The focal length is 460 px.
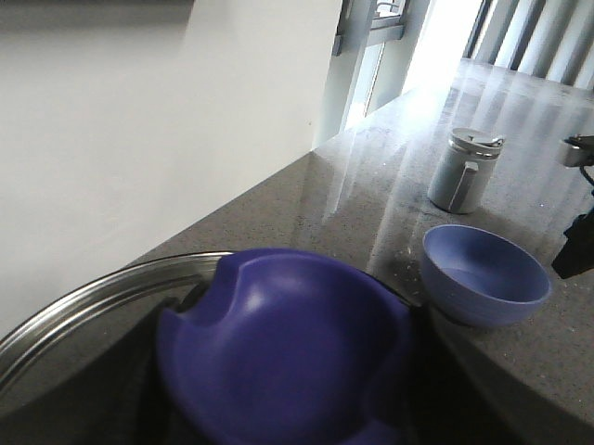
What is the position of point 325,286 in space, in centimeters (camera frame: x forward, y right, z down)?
(11.5, 0.7, 2.1)

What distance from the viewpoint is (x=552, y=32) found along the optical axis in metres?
2.12

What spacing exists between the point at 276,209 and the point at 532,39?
2.03 metres

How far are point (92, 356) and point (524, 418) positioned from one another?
343mm

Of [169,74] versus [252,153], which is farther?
[252,153]

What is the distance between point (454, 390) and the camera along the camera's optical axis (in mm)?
78

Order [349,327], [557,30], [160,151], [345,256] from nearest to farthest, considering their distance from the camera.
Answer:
[349,327], [160,151], [345,256], [557,30]

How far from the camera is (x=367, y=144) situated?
0.96 m

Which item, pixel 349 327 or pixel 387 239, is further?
pixel 387 239

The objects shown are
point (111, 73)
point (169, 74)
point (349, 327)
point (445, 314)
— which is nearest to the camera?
point (349, 327)

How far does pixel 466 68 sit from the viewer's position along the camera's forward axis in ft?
6.60

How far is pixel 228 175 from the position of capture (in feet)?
2.05

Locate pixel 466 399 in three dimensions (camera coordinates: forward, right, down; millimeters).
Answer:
(74, 27, 31)

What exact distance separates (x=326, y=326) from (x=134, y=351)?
4.4 centimetres

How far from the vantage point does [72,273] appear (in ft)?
1.42

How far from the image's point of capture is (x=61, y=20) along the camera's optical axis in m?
0.32

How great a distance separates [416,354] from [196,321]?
0.05 m

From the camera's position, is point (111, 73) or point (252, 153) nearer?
point (111, 73)

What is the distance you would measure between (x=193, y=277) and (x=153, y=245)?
31.6 cm

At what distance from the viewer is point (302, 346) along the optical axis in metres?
0.10

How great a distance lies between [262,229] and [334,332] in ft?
1.66

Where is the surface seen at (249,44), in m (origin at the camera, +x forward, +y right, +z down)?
(0.542, -0.057, -0.187)

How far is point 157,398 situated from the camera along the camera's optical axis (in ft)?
0.27
